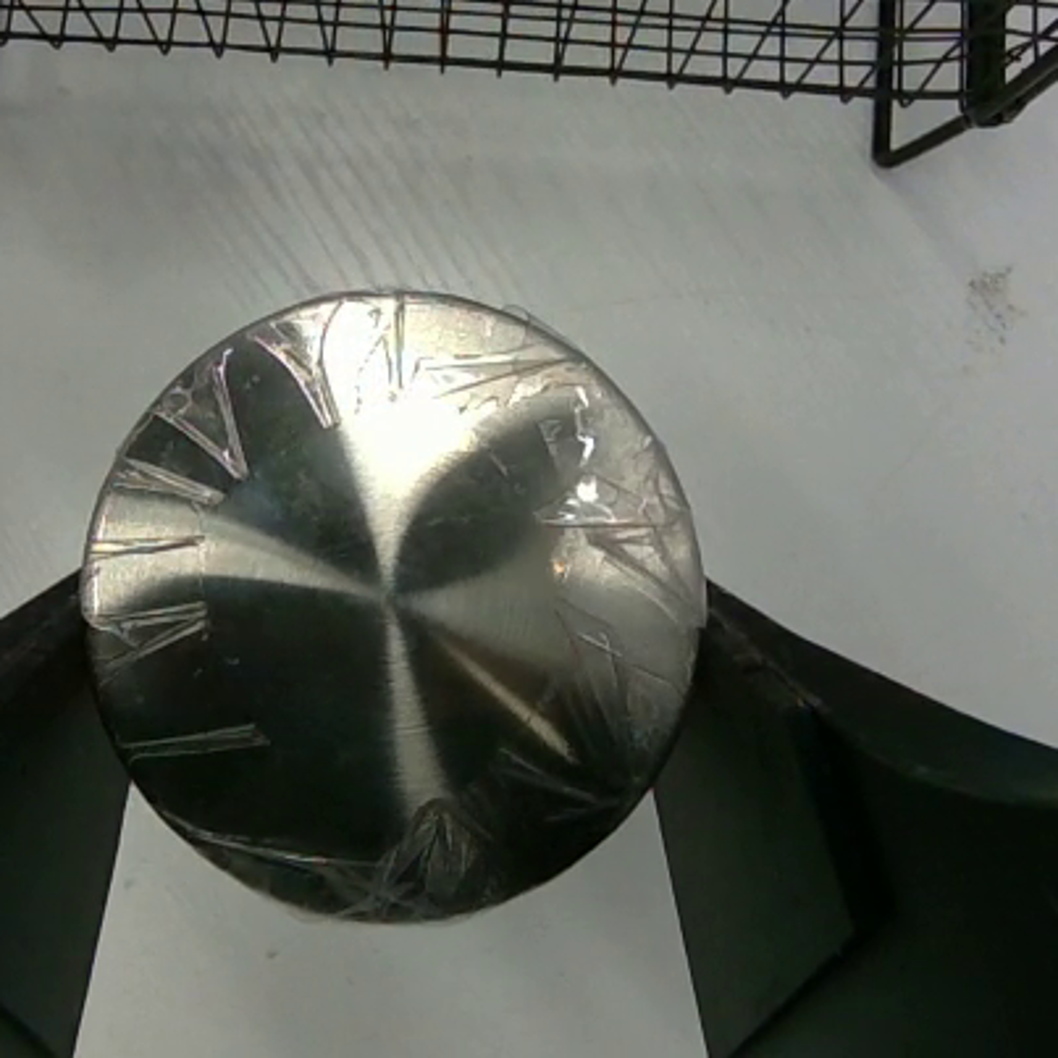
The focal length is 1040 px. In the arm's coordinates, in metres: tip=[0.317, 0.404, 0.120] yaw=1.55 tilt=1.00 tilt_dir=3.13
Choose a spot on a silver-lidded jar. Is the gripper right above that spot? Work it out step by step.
Silver-lidded jar: at (392, 586)
Going straight down, the gripper lands at: (387, 571)
Offset right in the picture ≈ 0.002 m
Offset up in the picture ≈ -0.002 m
Picture right, in the arm's axes = (cos(yaw), sin(yaw)) = (cos(1.55), sin(1.55)) = (0.021, 1.000)
Picture up, in the arm's axes = (-sin(yaw), cos(yaw)) = (-1.000, 0.021)
Move = offset right * picture right + offset up * picture up = 0.002 * (0.021, 1.000) + (-0.002) * (-1.000, 0.021) = (0.002, 0.002) m
Goal = tip + move = (0.317, 0.404) + (0.002, 0.002) = (0.319, 0.406) m
Length of the move = sqrt(0.002^2 + 0.002^2) = 0.003 m
Lined up (within 0.02 m)? 0.003 < 0.02, so yes
